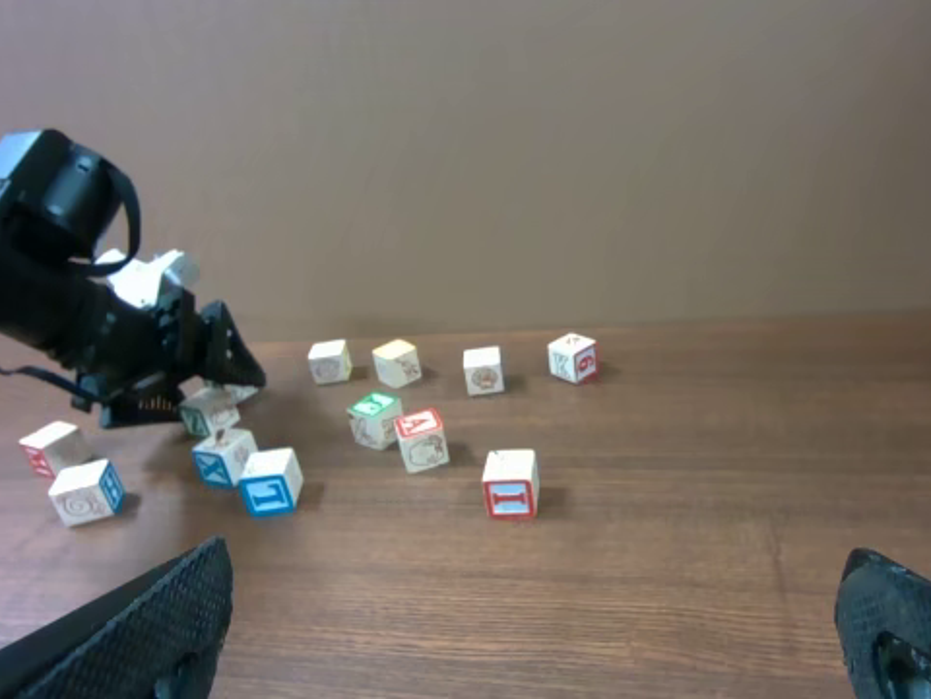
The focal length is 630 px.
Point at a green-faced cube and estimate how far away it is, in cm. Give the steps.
Position in the image: (375, 410)
Edge pixels: (367, 444), (379, 393)
Size in the image = √((379 − 367)² + (444 − 393)²) = 52 px
Physical size ≈ 3.9 cm
Distance from the camera = focal length × physical size / size in the image = 630 × 3.9 / 52 = 47.2 cm
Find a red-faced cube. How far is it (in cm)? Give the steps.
Position in the image: (573, 350)
Edge pixels: (549, 359), (598, 359)
Size in the image = 598 − 549 = 49 px
Physical size ≈ 4.1 cm
Distance from the camera = focal length × physical size / size in the image = 630 × 4.1 / 49 = 52.7 cm
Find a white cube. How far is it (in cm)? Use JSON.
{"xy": [57, 447], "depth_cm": 47.6}
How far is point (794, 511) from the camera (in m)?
0.363
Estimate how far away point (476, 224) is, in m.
0.600
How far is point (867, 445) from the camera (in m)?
0.412
